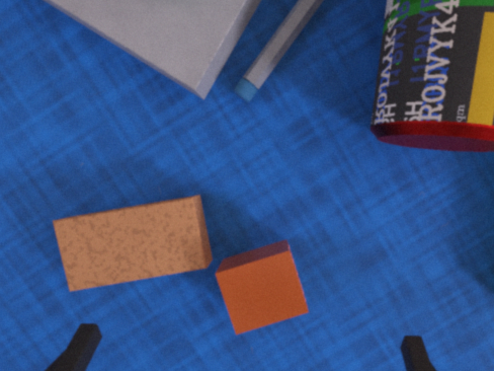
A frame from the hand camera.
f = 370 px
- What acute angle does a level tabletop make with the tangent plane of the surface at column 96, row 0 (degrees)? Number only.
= 0
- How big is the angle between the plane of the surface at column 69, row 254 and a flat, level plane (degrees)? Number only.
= 0
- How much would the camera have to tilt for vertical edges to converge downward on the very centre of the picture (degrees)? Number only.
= 5
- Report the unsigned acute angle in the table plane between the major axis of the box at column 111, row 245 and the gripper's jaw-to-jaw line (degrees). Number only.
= 12
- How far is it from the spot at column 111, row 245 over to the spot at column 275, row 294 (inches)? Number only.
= 3.4
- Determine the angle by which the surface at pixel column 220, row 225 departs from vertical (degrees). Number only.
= 90
